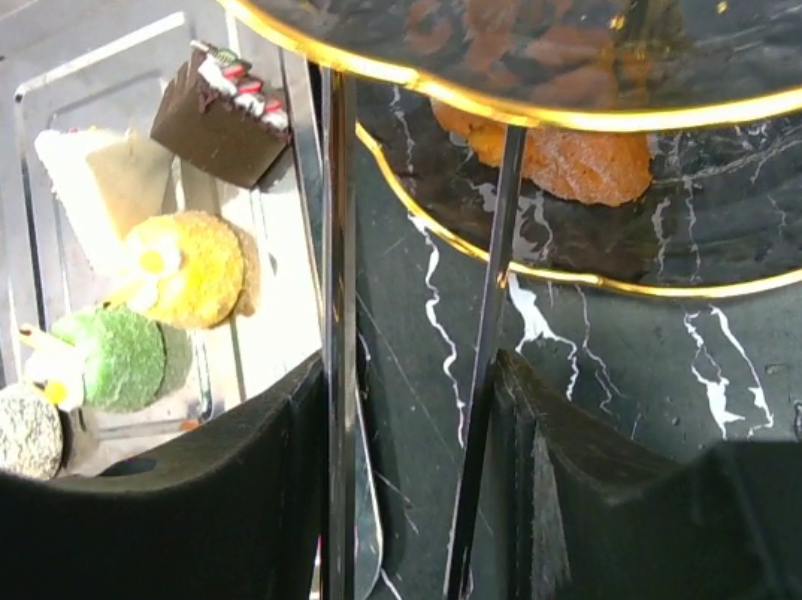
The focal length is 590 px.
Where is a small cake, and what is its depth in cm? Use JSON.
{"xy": [220, 117], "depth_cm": 23.1}
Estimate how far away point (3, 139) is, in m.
0.331
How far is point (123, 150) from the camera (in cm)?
25.8
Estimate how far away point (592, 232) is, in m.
0.216
